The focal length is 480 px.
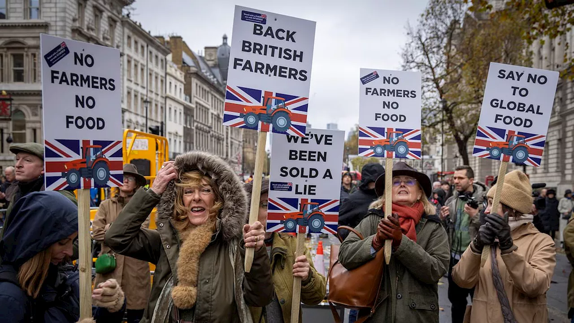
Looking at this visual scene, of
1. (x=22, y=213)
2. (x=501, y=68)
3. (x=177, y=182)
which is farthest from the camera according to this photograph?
(x=501, y=68)

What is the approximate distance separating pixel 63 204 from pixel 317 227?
75.8 inches

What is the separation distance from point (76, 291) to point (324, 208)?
76.9 inches

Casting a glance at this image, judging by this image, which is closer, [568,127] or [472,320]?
[472,320]

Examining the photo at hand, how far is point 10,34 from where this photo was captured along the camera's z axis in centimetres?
3909

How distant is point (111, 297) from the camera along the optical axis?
3047 millimetres

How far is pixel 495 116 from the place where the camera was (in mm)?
4023

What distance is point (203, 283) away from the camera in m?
3.04

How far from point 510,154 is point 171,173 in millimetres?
2739

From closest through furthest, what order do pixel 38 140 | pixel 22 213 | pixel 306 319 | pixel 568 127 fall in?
1. pixel 22 213
2. pixel 306 319
3. pixel 568 127
4. pixel 38 140

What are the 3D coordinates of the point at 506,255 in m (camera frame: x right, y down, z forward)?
(1.59, 0.68, 3.51)

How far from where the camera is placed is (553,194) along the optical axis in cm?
1650

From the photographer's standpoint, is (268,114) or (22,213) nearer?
(22,213)

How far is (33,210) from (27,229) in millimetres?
111

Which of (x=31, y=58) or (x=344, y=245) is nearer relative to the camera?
(x=344, y=245)

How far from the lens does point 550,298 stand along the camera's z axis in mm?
8391

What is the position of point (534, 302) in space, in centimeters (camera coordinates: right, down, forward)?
(188, 107, 368)

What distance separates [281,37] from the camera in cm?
353

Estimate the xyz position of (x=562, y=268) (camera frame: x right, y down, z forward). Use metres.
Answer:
(6.55, 2.54, 11.53)

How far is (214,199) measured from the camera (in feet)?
10.9

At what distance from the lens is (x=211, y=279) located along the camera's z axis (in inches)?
120

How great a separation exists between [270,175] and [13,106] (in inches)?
1655

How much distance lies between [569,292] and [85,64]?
4545mm
